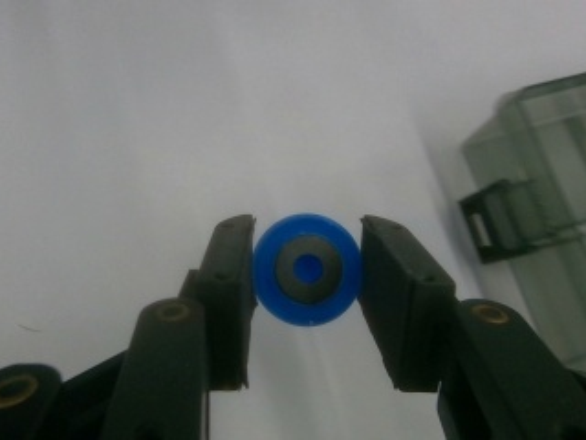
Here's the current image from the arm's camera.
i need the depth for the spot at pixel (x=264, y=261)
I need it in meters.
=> Approximately 0.086m.
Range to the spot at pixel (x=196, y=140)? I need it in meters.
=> Approximately 0.161m.
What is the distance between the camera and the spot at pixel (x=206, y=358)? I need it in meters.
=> Approximately 0.060m.
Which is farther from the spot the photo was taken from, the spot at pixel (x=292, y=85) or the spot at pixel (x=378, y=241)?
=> The spot at pixel (x=292, y=85).
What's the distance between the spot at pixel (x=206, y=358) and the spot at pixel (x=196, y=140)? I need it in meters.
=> Approximately 0.117m.
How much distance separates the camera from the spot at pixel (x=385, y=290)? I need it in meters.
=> Approximately 0.080m.
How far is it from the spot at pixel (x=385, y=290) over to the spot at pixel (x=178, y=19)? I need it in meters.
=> Approximately 0.155m.
